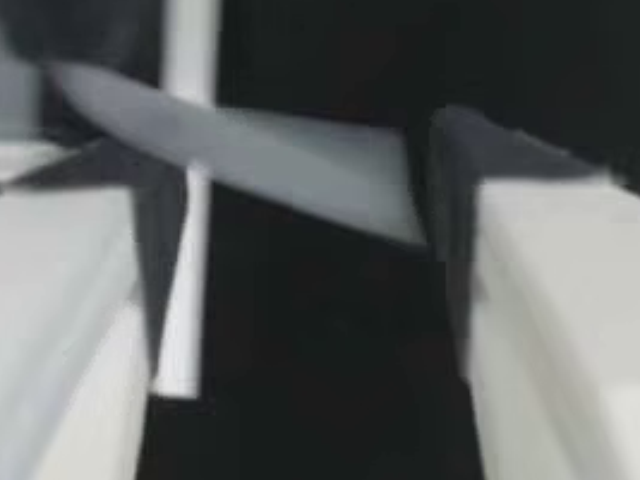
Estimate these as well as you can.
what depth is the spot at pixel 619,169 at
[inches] From the viewpoint of this photo, the spot at pixel 619,169 is 14.0 inches away.
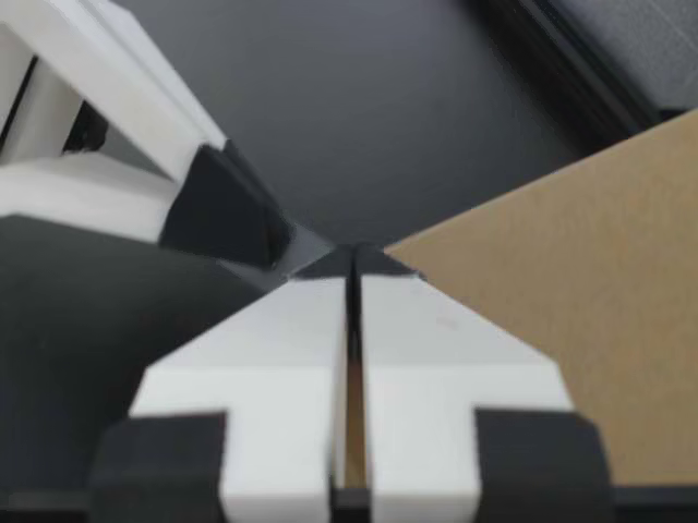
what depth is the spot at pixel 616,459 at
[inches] From the viewpoint of this photo, the spot at pixel 616,459 is 5.8 inches away.
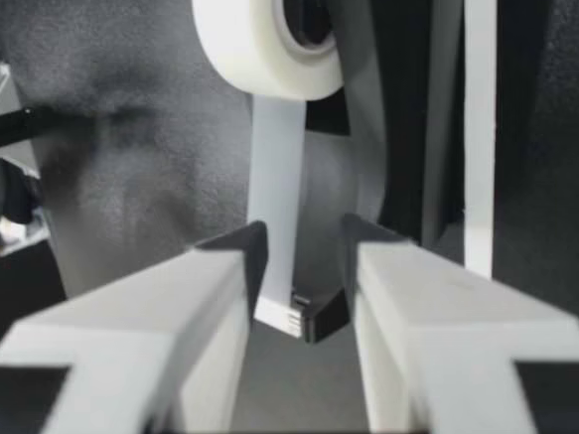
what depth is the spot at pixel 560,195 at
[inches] From the viewpoint of this photo, the spot at pixel 560,195 is 7.2 inches away.
